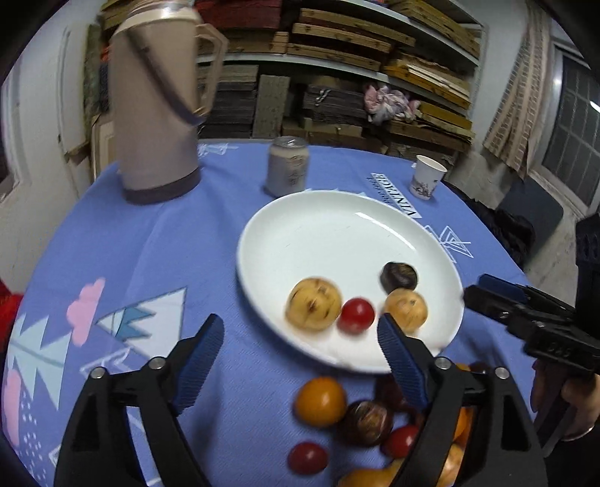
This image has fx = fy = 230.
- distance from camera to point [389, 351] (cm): 9.5
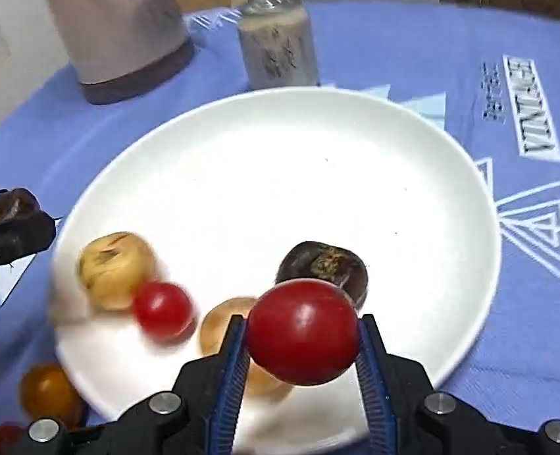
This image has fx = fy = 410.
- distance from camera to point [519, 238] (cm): 21.5
